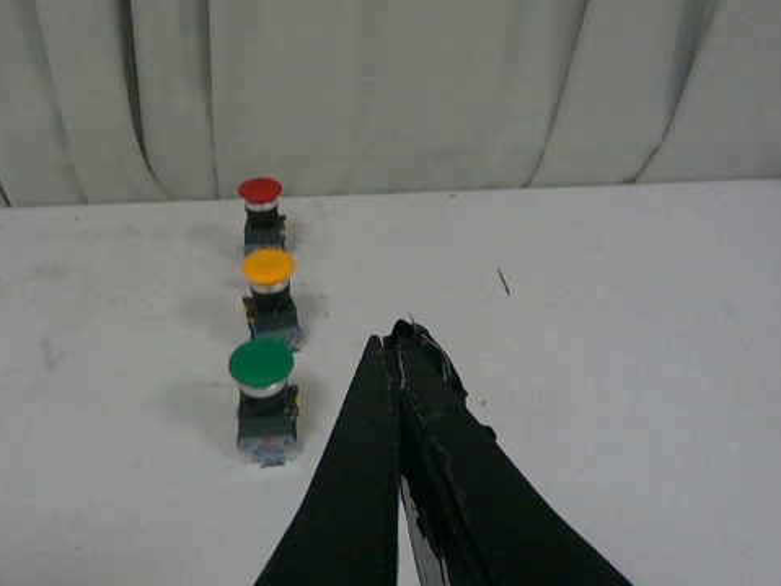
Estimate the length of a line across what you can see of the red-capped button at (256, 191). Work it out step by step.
Physical size: about 3.7 cm
Opposite edges: (238, 191), (281, 191)
Apparent size = 281 - 238 = 43 px
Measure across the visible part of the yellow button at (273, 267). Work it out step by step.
Physical size: about 3.6 cm
Opposite edges: (243, 267), (294, 267)
Apparent size = 294 - 243 = 51 px
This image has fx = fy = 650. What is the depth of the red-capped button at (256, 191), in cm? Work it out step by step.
Depth = focal length * physical size / apparent size = 650 * 3.7 / 43 = 55.9 cm
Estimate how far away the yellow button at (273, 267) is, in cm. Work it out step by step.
Depth = focal length * physical size / apparent size = 650 * 3.6 / 51 = 45.9 cm
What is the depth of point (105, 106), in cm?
61.8
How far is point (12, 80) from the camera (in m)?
0.61
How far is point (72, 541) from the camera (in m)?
0.37
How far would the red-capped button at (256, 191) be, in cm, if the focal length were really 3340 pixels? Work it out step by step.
Depth = focal length * physical size / apparent size = 3340 * 3.7 / 43 = 287.4 cm
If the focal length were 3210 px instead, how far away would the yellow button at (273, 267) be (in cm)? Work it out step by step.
Depth = focal length * physical size / apparent size = 3210 * 3.6 / 51 = 226.6 cm
